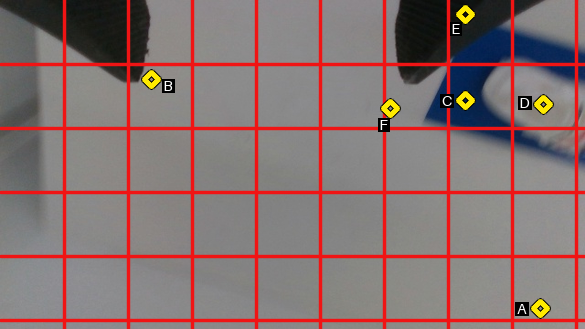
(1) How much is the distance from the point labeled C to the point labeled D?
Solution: 0.066 m
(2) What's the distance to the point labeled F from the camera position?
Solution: 0.422 m
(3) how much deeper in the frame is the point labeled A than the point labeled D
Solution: 0.174 m
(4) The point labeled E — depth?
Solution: 0.078 m
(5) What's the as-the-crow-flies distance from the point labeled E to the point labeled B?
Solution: 0.404 m
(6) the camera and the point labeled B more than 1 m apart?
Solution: no
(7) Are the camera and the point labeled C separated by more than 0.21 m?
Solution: yes
